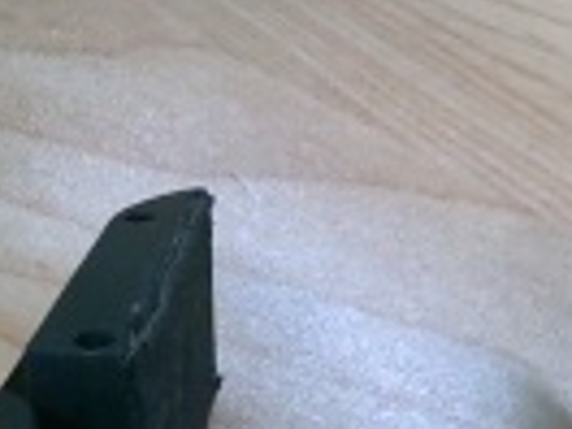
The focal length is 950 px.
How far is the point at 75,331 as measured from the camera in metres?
0.073

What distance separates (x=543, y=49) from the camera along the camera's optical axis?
14.6 cm

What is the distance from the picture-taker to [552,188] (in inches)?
5.17

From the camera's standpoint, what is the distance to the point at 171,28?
147 mm

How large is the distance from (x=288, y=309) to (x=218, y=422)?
0.057 ft

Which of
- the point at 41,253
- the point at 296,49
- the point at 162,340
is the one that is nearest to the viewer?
the point at 162,340

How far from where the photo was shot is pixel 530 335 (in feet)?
0.389

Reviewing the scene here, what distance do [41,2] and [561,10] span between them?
83 millimetres

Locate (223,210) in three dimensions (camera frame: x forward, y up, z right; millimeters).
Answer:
(129, 1, -8)

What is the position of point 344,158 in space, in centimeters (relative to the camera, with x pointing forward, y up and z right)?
(13.4, 0.8, 0.8)

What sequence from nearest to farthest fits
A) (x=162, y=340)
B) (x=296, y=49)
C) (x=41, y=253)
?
(x=162, y=340)
(x=41, y=253)
(x=296, y=49)

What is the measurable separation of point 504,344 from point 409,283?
0.048 ft

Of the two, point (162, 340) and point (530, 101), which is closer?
point (162, 340)

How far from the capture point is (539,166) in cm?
13.3

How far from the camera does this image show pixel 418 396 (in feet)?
0.374

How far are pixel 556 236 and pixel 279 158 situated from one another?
40 mm

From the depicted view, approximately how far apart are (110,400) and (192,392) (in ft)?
0.063

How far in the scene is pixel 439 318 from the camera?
0.120 metres

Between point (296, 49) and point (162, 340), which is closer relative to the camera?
point (162, 340)

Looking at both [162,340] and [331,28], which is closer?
[162,340]

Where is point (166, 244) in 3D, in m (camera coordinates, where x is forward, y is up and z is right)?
(0.088, -0.003, -0.011)

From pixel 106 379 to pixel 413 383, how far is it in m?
0.054

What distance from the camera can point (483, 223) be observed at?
128 mm
